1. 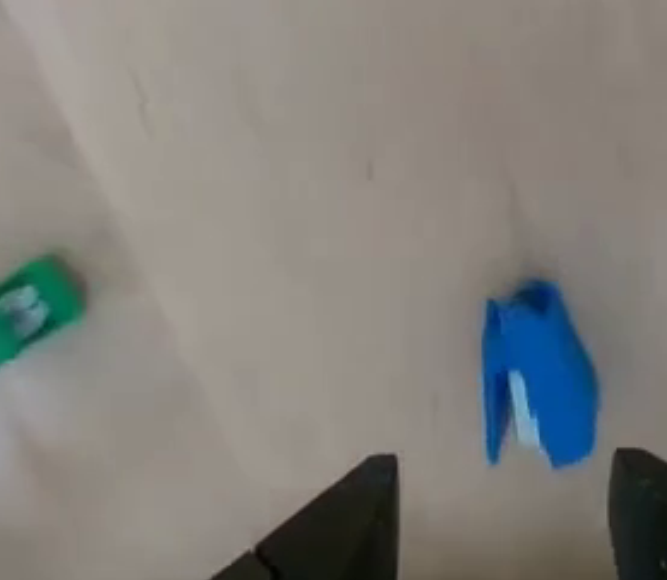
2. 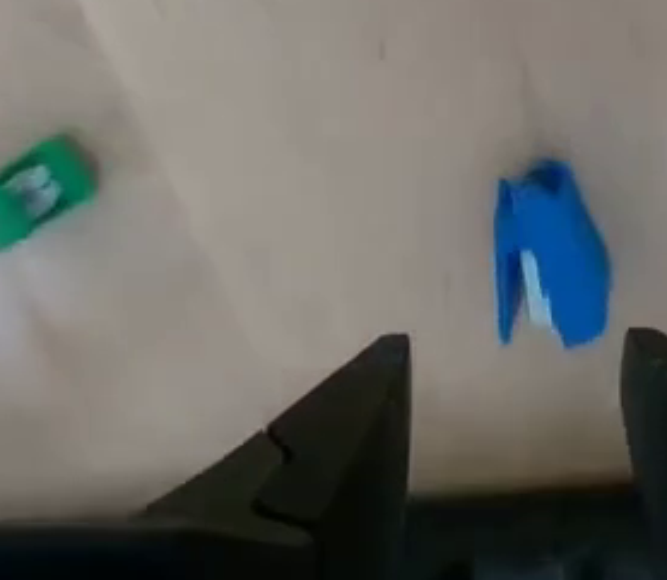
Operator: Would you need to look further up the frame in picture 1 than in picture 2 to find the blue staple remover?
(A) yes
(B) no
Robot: B
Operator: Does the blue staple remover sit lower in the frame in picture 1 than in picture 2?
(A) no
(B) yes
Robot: B
